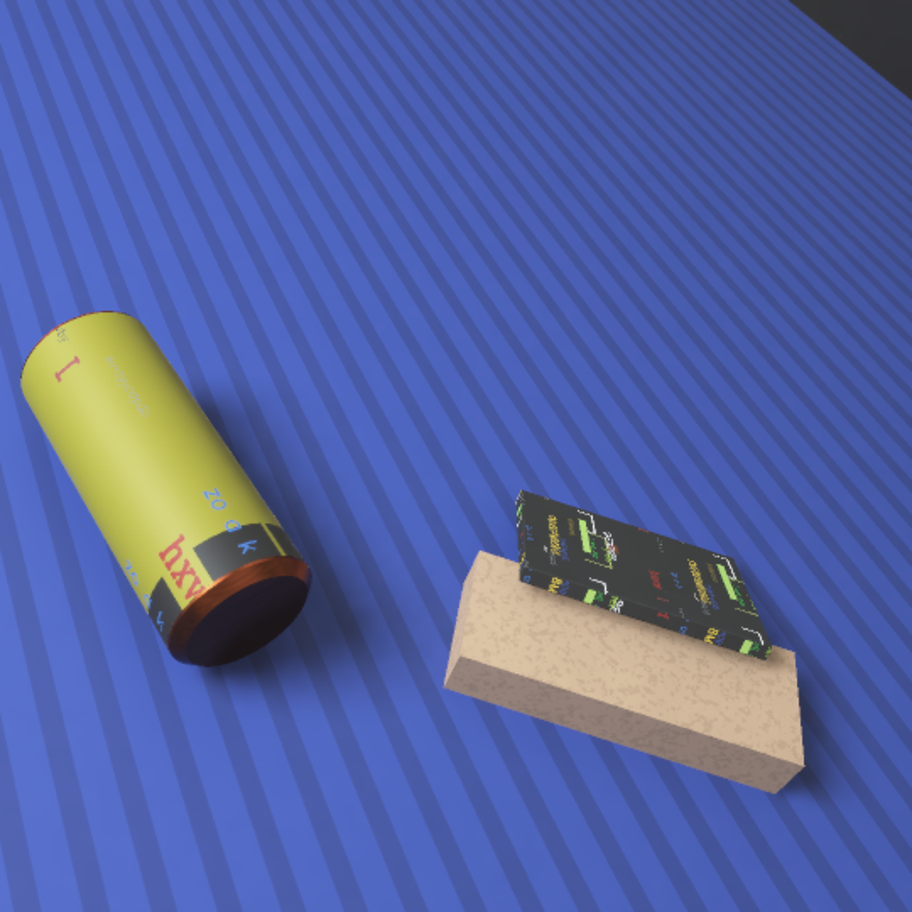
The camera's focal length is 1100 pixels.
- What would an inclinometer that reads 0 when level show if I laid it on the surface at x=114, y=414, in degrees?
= 28
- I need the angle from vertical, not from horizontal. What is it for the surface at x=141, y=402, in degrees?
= 84
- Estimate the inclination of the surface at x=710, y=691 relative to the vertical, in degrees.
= 90
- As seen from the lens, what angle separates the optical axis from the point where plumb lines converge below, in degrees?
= 47
